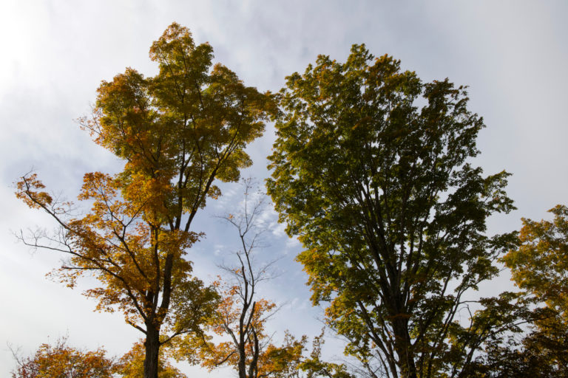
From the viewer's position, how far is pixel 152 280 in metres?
8.44

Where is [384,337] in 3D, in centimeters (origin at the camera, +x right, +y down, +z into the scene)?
(266, 391, 736)

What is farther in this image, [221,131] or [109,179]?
[221,131]

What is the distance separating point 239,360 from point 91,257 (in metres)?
5.91

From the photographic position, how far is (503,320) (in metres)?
7.14

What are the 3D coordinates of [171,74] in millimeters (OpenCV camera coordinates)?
(-4423, -4540, 11031)

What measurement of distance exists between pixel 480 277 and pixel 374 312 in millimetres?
3146

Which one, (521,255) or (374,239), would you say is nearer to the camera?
(374,239)

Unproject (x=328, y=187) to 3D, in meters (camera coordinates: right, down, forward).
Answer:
(1.50, -0.06, 9.38)

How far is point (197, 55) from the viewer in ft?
36.4

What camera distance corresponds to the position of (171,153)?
36.4ft

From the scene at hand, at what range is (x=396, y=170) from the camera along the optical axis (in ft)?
29.6

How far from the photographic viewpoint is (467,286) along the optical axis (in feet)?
25.2

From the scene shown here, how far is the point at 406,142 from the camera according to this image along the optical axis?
28.6 feet

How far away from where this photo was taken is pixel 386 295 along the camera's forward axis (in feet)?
26.1

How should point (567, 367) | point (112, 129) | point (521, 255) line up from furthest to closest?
point (521, 255) → point (112, 129) → point (567, 367)

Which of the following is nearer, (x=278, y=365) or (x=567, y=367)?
(x=567, y=367)

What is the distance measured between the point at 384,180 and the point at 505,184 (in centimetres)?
335

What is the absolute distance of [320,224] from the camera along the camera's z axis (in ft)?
31.3

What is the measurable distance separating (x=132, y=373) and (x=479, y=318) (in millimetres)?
17449

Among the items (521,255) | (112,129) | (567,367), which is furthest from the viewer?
(521,255)

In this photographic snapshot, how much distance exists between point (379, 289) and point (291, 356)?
9.62 metres

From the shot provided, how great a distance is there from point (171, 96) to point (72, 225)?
233 inches
